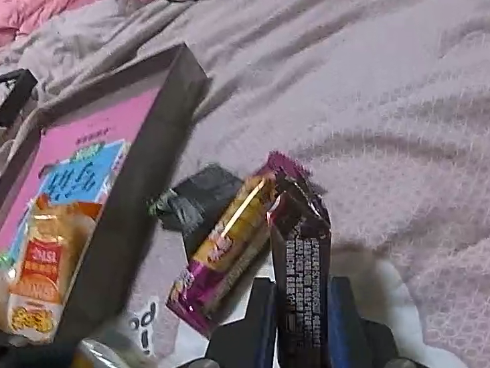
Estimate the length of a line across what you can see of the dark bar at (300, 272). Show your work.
True span ≈ 1.7 cm
Edges: (275, 274), (328, 270)
Apparent span = √((328 - 275)² + (274 - 270)²) = 53 px
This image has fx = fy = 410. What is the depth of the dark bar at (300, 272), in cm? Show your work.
Distance = focal length × true span / apparent span = 410 × 1.7 / 53 = 13.2 cm
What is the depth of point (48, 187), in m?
0.332
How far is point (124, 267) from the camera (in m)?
0.219
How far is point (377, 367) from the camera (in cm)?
8.2
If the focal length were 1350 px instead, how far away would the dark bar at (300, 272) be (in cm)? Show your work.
Distance = focal length × true span / apparent span = 1350 × 1.7 / 53 = 43.3 cm
